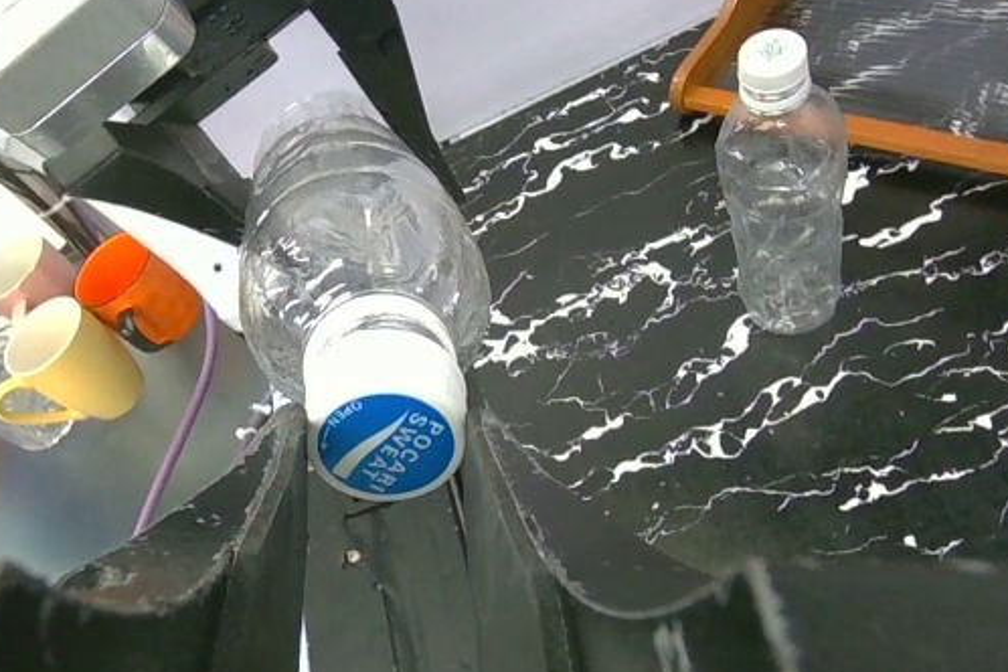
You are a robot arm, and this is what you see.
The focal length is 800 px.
[request] The beige mug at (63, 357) gets reached by a sideways scan starting at the image centre if the scan goes which way, left or right?
A) right
B) left
[reply] B
[request] If the beige mug were slid straight up to the top edge of the photo, would it still be in the left half?
A) no
B) yes
[reply] B
